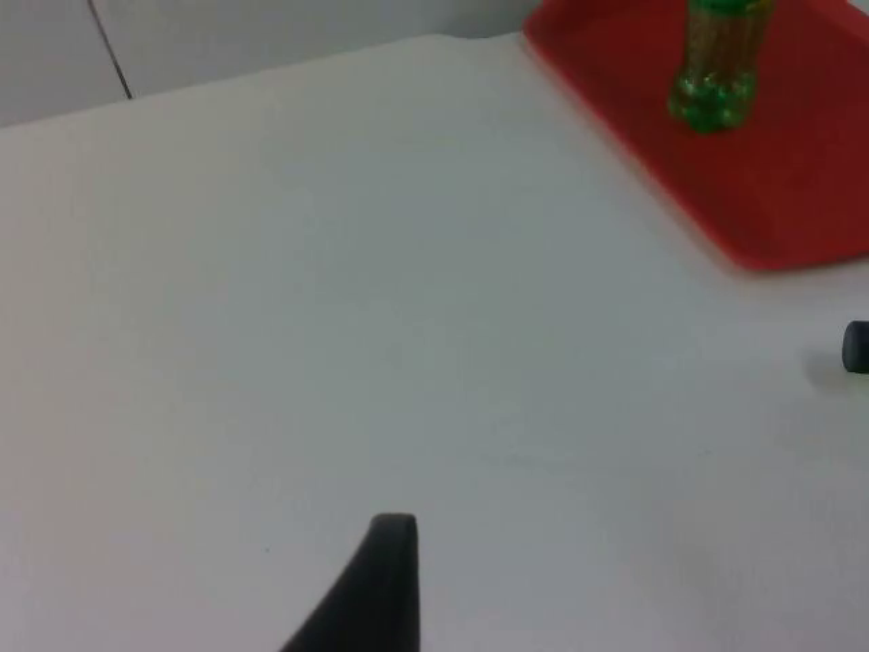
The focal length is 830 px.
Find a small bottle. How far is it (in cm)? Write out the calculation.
Location: (716, 80)
Edge pixels: (684, 55), (753, 69)
Span in the image = √((753 − 684)² + (69 − 55)²) = 70 px
Physical span ≈ 4.9 cm
Distance = focal length × physical span / span in the image = 830 × 4.9 / 70 = 58.1 cm
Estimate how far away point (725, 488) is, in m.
0.44
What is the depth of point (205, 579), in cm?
42.8
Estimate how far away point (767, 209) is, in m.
0.57
